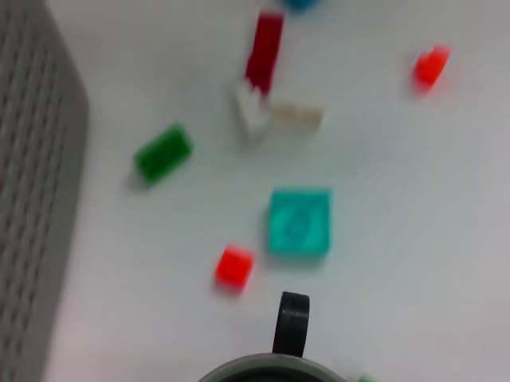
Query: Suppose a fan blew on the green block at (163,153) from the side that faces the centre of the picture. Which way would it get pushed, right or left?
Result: Left
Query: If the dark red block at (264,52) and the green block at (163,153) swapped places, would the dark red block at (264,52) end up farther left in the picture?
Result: Yes
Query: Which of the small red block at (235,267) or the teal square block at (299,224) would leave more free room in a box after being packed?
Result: The small red block
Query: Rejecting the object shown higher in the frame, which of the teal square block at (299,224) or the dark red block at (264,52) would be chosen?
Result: The teal square block
